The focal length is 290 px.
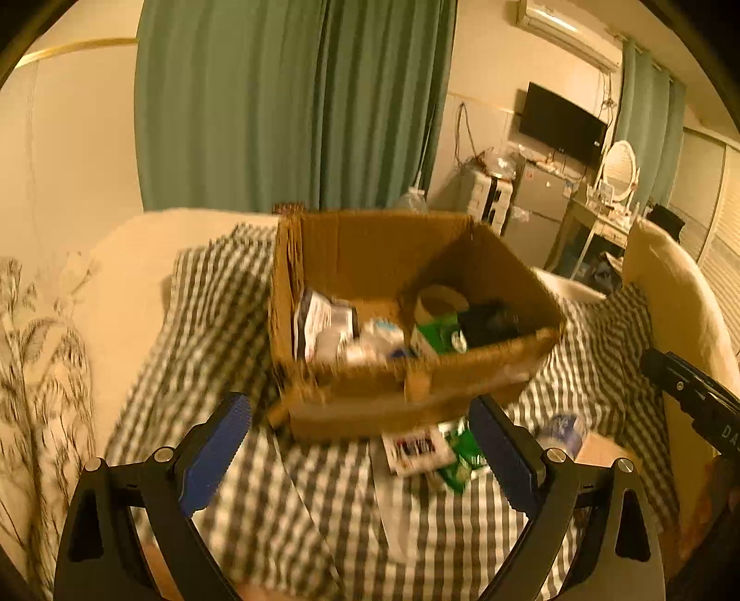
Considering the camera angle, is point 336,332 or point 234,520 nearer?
point 234,520

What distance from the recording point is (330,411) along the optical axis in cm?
20.1

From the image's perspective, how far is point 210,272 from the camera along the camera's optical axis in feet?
1.245

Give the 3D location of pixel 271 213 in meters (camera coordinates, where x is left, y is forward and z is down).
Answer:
(0.553, 1.645, -0.632)

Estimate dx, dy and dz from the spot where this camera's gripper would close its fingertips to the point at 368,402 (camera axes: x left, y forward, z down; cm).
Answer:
(-0.7, 6.8, 2.9)

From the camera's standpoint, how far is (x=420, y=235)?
0.378 m

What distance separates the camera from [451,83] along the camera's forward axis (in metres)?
1.441

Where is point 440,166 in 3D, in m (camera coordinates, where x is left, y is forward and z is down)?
(-0.598, 1.842, -1.095)

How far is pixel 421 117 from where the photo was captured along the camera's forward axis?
165.5 cm

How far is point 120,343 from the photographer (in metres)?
0.322

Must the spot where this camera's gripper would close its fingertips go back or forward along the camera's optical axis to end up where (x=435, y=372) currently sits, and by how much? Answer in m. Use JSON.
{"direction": "forward", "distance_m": 0.052}

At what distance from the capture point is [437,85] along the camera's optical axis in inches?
57.93

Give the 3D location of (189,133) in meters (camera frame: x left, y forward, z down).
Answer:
(0.611, 0.731, -0.650)

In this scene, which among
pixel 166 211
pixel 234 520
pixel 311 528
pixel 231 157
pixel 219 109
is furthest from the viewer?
pixel 231 157

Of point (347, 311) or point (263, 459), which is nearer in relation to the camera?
point (263, 459)

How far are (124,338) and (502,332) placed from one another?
0.518 m

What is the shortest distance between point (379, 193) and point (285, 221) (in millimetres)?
2034

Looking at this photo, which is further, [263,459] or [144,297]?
[144,297]

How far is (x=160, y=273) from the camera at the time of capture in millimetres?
450

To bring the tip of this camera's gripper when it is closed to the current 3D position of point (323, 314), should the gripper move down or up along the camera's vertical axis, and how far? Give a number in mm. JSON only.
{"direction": "up", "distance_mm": 35}

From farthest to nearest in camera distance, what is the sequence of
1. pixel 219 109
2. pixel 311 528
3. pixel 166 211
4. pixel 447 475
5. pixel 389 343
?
pixel 219 109 > pixel 166 211 > pixel 389 343 > pixel 447 475 > pixel 311 528

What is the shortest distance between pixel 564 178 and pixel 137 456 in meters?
2.185

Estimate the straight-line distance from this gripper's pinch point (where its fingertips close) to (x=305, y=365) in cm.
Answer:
4.9

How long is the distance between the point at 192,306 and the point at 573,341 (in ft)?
2.044

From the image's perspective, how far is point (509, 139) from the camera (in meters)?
1.557

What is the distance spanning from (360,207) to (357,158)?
42.2cm

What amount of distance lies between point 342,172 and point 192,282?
201.9cm
